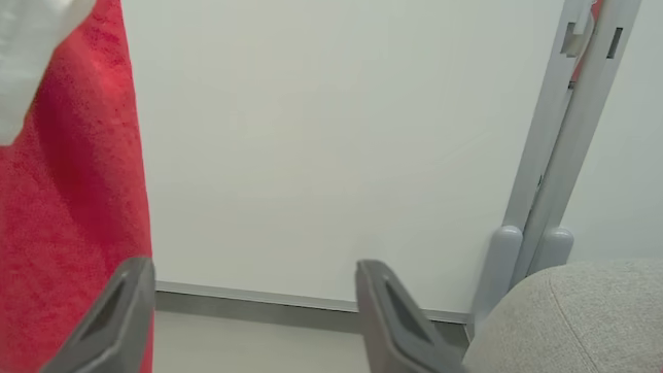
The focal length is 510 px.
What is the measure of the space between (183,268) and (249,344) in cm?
17.3

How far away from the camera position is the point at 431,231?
2.547 feet

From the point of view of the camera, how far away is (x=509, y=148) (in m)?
0.730

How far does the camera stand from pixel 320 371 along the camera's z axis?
0.782 m

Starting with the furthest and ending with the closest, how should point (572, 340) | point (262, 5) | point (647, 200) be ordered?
point (647, 200) → point (262, 5) → point (572, 340)

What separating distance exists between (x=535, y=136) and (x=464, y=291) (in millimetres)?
247

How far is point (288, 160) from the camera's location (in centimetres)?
74.1

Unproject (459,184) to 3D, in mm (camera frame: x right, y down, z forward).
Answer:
(176, 1, 750)

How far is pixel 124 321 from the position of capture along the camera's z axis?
8.5 centimetres

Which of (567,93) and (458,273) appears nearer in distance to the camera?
(567,93)

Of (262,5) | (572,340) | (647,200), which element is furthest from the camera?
(647,200)

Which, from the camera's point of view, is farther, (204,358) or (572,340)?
(204,358)

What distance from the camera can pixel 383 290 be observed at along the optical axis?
0.323 ft

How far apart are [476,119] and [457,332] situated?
35.1cm

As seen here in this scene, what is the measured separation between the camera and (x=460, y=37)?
2.230 ft

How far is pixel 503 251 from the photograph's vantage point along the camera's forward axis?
771 mm

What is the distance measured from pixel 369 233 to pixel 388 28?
28.1cm

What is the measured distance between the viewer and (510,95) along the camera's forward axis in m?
0.704

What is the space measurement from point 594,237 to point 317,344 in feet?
1.435

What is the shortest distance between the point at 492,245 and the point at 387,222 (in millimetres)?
153

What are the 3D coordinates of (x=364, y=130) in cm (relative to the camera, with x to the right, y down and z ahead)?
(4.4, -7.4, 72.3)

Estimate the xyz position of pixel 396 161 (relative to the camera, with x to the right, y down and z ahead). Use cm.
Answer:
(8.9, -3.3, 73.9)
